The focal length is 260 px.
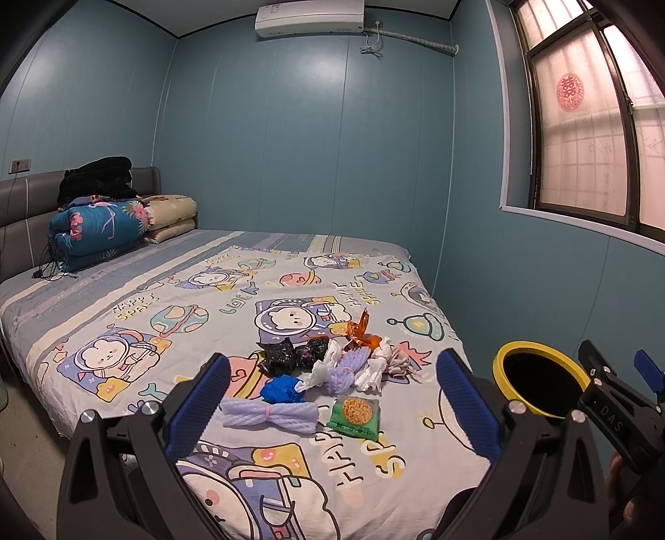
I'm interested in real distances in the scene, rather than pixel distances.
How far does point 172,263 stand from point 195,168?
129.3cm

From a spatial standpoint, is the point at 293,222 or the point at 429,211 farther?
the point at 293,222

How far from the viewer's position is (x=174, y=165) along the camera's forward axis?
1874 mm

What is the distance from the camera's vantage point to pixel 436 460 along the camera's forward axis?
283 millimetres

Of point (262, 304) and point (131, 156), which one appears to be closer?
point (262, 304)

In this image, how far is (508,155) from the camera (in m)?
0.88

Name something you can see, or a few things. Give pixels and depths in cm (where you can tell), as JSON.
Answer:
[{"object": "blue wad", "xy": [281, 389], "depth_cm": 38.6}, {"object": "green snack packet", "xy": [355, 416], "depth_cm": 33.8}, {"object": "orange wrapper", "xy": [360, 332], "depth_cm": 58.0}, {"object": "yellow-rimmed black bin", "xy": [536, 374], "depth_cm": 45.1}, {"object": "black blanket", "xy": [100, 177]}, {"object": "purple foam net", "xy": [270, 416]}]

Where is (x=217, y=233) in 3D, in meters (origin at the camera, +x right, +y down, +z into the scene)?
(-0.919, -0.392, 1.861)

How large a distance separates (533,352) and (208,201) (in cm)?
233.1

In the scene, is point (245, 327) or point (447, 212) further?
point (447, 212)

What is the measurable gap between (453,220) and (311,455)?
175.1 cm

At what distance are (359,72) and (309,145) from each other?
2.470ft

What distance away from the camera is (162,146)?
1.82 meters

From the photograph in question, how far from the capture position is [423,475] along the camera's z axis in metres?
0.26

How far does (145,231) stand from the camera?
1.44 metres

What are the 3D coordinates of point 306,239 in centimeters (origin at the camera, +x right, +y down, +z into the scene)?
(-18.4, -29.4, 173.9)

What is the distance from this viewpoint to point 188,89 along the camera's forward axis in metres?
1.61

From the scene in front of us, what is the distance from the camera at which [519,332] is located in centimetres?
76.5
